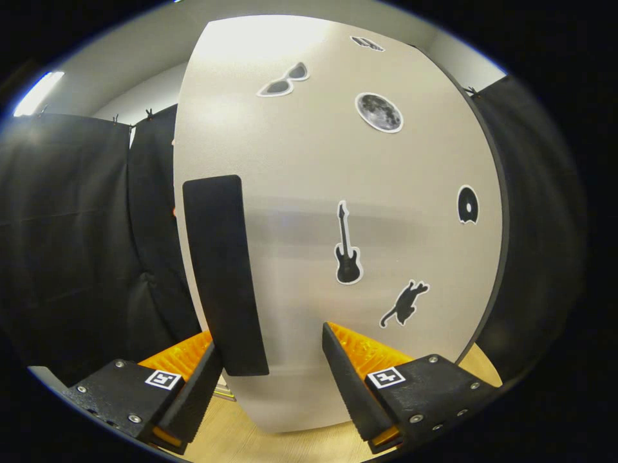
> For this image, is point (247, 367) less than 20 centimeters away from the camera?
Yes.
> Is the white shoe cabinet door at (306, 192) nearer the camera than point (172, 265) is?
Yes.
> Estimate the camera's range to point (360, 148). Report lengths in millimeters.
154 millimeters.
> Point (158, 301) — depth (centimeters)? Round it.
90 centimeters.
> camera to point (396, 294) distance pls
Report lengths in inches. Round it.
6 inches.
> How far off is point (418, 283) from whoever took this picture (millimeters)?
163 millimeters.
